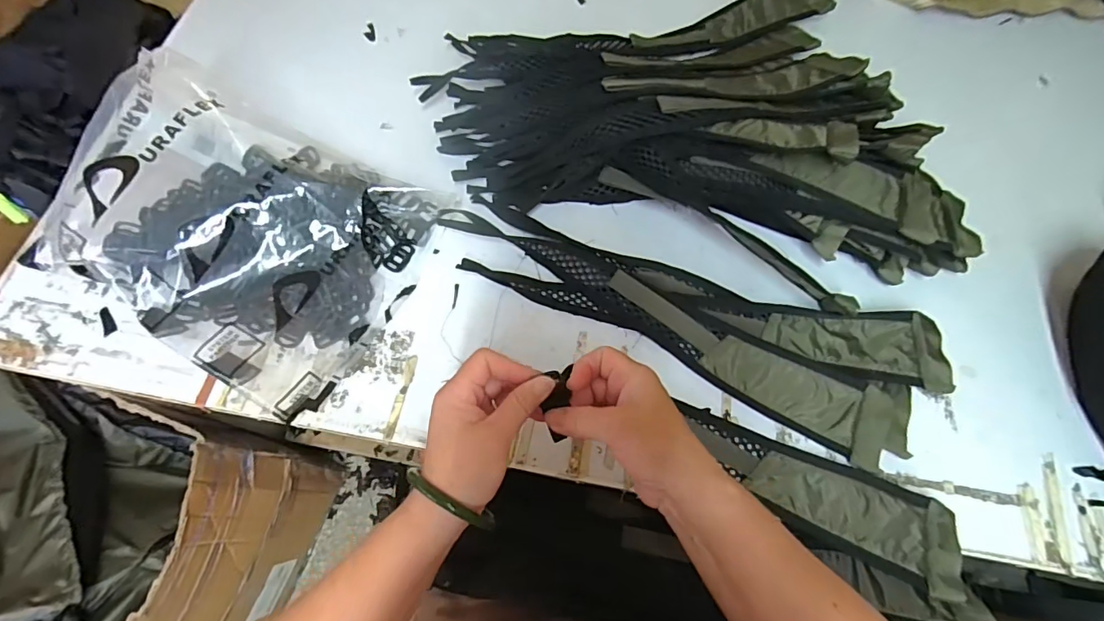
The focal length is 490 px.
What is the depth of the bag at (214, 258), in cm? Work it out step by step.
Endpoints: (75, 149), (391, 318)
Physical span ≈ 36.1 cm
Apparent span = √((391 - 75)² + (318 - 149)²) = 358 px
Depth = focal length × physical span / apparent span = 490 × 36.1 / 358 = 49.4 cm
